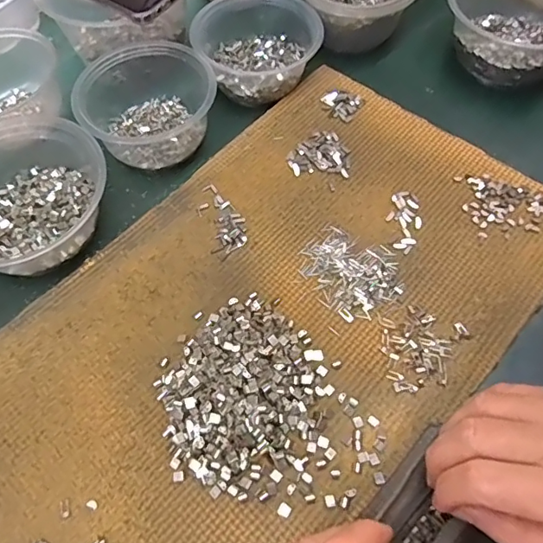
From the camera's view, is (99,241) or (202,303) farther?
(99,241)

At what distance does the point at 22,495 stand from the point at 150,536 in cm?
8.3

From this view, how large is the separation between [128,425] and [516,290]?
0.915ft

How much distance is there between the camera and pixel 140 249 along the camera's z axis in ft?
1.280

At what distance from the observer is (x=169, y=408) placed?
0.321 m

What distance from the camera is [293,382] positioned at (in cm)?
33.2

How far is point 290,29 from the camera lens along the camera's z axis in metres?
0.471

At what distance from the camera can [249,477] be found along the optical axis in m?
0.306

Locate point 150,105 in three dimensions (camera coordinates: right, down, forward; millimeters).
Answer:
(-111, -153, 453)

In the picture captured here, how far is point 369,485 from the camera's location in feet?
1.004

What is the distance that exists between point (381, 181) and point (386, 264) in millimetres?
78

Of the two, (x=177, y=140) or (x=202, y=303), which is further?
(x=177, y=140)

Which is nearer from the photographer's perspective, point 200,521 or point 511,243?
point 200,521

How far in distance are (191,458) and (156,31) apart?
39.6 centimetres

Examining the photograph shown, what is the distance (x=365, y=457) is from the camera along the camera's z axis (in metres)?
0.313

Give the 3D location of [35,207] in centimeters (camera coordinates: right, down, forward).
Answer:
(-18.8, -5.1, 39.1)

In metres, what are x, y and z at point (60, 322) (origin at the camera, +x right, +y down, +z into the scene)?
(-0.152, 0.036, 0.359)

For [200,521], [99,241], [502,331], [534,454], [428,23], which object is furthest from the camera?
[428,23]

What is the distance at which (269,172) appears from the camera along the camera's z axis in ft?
1.380

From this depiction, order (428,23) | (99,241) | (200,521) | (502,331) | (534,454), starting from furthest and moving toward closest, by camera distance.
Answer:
(428,23), (99,241), (502,331), (200,521), (534,454)

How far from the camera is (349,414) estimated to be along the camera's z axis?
326 millimetres

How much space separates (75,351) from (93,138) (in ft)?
0.518

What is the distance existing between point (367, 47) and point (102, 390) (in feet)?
1.308
